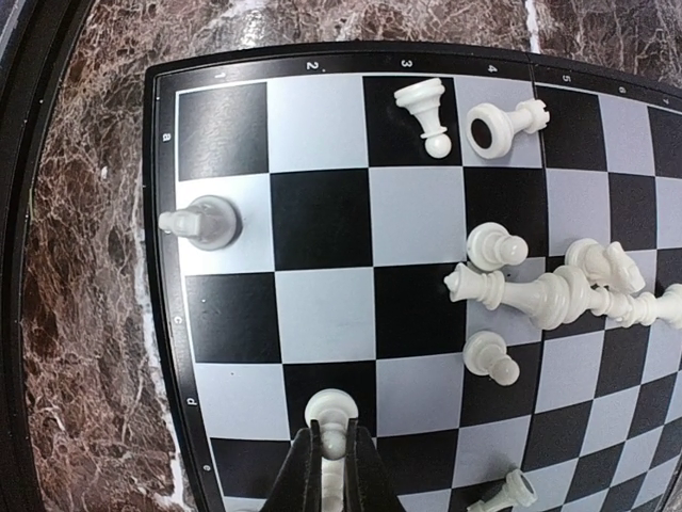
Q: How far is the point at (525, 128) from the point at (86, 392)?
[A] 13.6 centimetres
[B] 34.0 centimetres
[C] 21.5 centimetres
A: C
Q: What distance is the point at (525, 128) from the camera at?
[A] 10.6 centimetres
[B] 2.7 centimetres
[C] 1.3 centimetres
[D] 5.3 centimetres
A: A
Q: For this image, determine the depth of the point at (22, 270).
[A] 13.4 centimetres
[B] 7.7 centimetres
A: A
Q: Along the viewing direction, how far away is the point at (86, 392)?
[A] 7.9 centimetres
[B] 14.0 centimetres
A: B
Q: 6 centimetres — is the point at (148, 442) closer than that to the camera?
[A] No
[B] Yes
A: A
Q: Estimate how far the point at (148, 442) lies from the point at (247, 36) in the physical scene.
[A] 29.2 centimetres
[B] 7.1 centimetres
[C] 11.4 centimetres
[D] 18.3 centimetres
A: D
Q: Let me know how far beyond the point at (247, 36) the point at (75, 467) sits along the viewing direction.
[A] 2.1 centimetres
[B] 6.7 centimetres
[C] 3.8 centimetres
A: A
